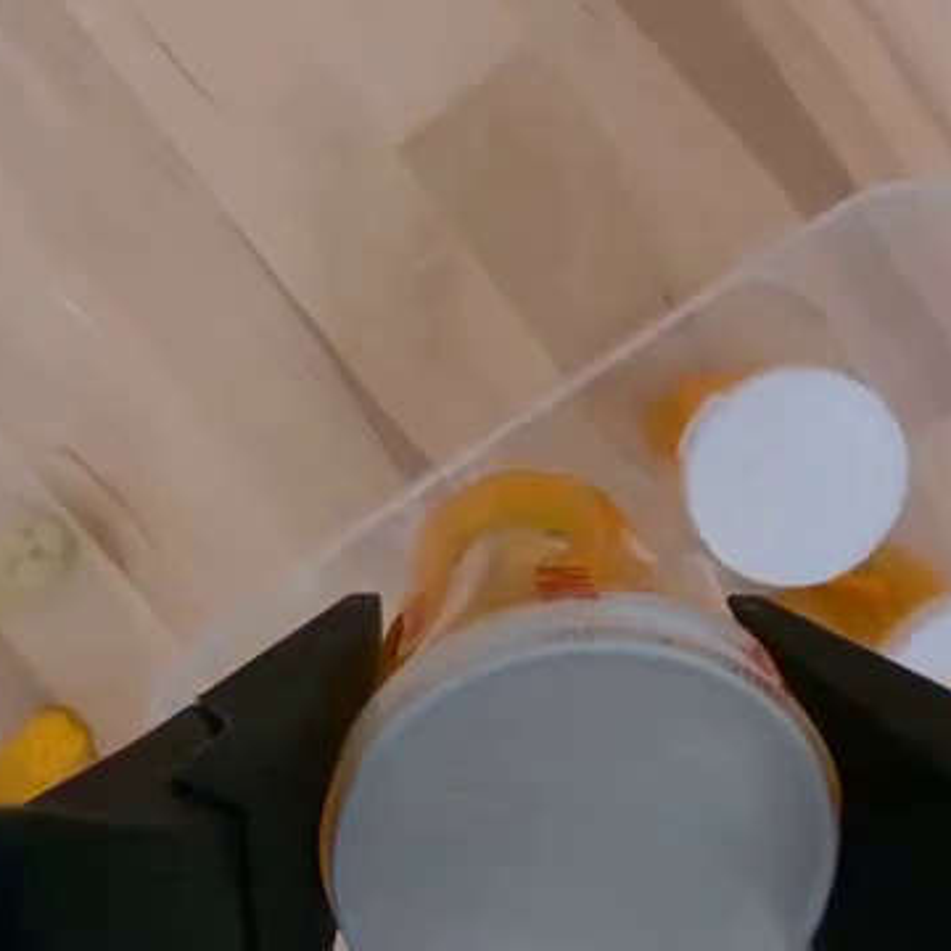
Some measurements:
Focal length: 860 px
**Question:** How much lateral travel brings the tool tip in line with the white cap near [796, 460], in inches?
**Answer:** right 2.1 in

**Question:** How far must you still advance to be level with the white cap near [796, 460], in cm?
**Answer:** 6.8 cm

